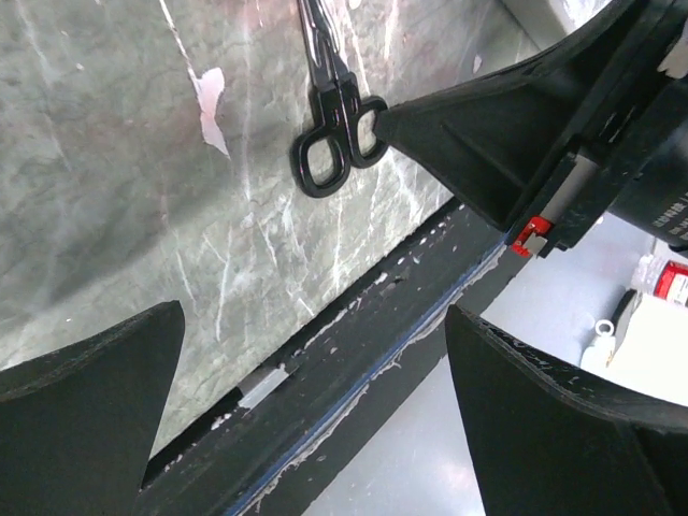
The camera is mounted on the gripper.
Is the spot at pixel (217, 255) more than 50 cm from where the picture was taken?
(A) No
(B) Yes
A
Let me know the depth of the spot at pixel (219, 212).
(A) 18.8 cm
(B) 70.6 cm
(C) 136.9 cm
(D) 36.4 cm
A
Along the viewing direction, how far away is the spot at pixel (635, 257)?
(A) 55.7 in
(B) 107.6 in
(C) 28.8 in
C
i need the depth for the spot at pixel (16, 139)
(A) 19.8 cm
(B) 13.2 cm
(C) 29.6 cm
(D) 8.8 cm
B
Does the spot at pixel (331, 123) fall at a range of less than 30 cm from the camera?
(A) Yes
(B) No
A
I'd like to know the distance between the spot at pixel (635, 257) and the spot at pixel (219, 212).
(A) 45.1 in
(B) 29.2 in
B
